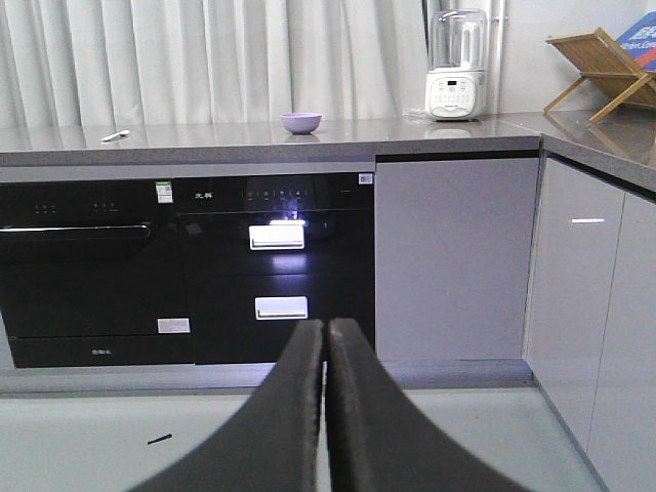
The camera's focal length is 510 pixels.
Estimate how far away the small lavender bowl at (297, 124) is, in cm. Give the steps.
Real size ~ 11.1 cm
Edge pixels: (283, 124), (319, 124)
Size in pixels = 319 - 283 = 36 px
Distance from the camera = focal length * real size / size in pixels = 510 * 11.1 / 36 = 157.2 cm
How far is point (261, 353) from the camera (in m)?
1.66
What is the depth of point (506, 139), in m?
1.39
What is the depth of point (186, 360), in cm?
166.5
